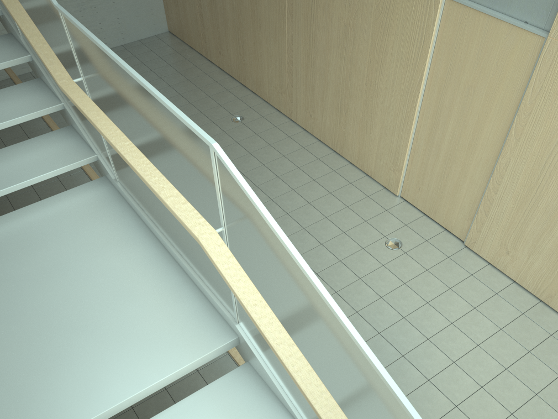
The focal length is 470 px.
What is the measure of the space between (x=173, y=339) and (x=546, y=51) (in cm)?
352

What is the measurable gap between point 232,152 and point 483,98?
127 inches

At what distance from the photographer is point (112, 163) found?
329cm

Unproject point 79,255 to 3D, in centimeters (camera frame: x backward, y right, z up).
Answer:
(-292, -122, -28)

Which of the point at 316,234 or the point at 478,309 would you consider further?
the point at 316,234

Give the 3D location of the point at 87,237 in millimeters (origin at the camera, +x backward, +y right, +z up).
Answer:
(-3050, -1212, -178)

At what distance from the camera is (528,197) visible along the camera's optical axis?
4.44m

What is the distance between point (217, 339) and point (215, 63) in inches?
274

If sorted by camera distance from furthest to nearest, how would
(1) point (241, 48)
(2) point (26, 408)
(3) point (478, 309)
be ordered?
(1) point (241, 48), (3) point (478, 309), (2) point (26, 408)

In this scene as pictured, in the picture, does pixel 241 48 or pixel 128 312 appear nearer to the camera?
pixel 128 312

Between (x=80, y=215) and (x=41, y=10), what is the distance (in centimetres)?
113

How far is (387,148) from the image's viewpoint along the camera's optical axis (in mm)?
5817

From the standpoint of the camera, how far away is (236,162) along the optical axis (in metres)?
6.55

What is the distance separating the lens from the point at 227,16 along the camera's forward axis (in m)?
7.79

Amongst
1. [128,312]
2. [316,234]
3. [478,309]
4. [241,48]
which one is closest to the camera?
[128,312]

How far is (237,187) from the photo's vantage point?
1.74 meters

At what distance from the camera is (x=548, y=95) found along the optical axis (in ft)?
13.4

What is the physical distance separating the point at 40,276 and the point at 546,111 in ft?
13.0

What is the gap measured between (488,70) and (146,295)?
3.53 m

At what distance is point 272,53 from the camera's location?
23.5 feet

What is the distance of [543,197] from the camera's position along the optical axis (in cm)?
432

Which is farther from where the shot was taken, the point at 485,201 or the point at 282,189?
the point at 282,189

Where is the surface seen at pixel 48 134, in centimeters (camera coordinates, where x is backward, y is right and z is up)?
(-372, -167, 52)
